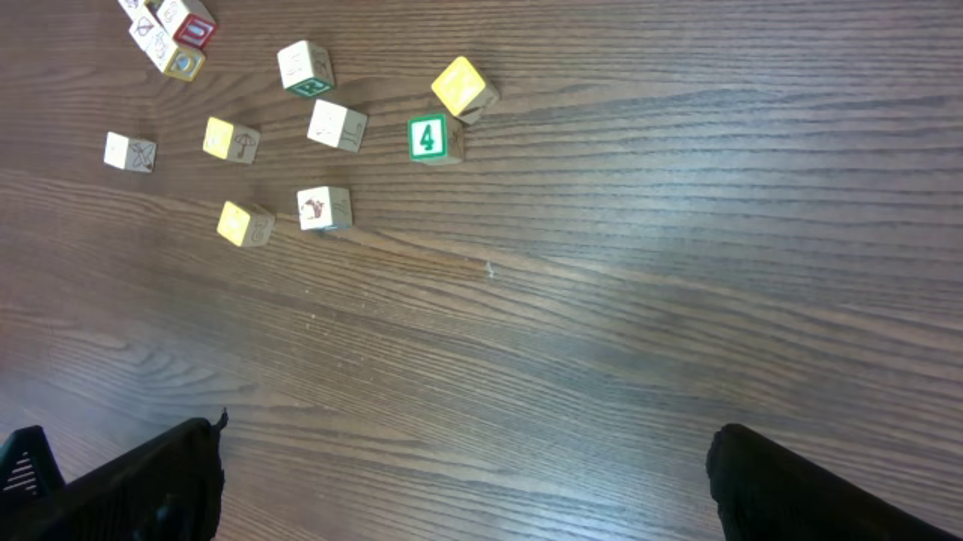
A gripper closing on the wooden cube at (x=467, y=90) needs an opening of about 4 cm.
